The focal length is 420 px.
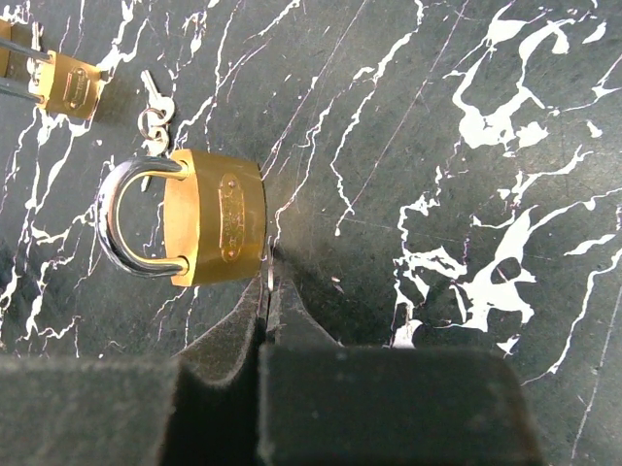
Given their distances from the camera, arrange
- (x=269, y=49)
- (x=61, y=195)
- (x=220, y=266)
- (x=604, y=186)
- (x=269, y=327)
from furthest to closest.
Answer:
(x=61, y=195) > (x=269, y=49) > (x=220, y=266) > (x=604, y=186) > (x=269, y=327)

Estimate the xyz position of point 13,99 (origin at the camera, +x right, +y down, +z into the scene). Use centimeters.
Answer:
(-20.2, -9.1, 27.6)

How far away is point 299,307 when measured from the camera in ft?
0.368

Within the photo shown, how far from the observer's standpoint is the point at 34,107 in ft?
0.863

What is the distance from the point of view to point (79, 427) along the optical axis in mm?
29

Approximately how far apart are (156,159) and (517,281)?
0.119m

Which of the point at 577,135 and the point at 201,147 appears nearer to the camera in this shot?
the point at 577,135

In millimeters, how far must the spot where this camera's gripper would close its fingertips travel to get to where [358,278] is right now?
32

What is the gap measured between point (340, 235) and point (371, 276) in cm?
1.9

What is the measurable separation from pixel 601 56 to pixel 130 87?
202 mm

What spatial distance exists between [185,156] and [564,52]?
12.1 cm

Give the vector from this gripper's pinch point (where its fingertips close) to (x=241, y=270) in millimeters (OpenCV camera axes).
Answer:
(-14, -4, 16)

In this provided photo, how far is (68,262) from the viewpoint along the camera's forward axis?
244mm

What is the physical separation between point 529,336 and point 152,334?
167 mm

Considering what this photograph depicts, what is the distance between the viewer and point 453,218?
0.454 ft

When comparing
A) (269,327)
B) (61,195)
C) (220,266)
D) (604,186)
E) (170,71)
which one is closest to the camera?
(269,327)

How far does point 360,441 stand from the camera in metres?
0.030

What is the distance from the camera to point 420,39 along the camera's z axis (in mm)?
144

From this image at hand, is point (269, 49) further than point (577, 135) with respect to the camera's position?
Yes

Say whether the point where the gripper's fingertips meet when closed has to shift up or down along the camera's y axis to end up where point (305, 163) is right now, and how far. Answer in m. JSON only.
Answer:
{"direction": "up", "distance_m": 0.046}

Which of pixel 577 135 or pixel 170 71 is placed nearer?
pixel 577 135

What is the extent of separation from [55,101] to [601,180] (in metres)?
0.240

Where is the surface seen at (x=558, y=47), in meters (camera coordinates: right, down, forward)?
(0.072, -0.054, 0.125)

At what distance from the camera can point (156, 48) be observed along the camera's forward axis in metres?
0.207

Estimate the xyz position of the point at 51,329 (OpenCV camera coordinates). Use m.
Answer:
(-0.162, 0.060, 0.253)

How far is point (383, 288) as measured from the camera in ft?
0.492

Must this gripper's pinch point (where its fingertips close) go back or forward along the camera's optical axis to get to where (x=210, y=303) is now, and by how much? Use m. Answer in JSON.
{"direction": "forward", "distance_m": 0.041}
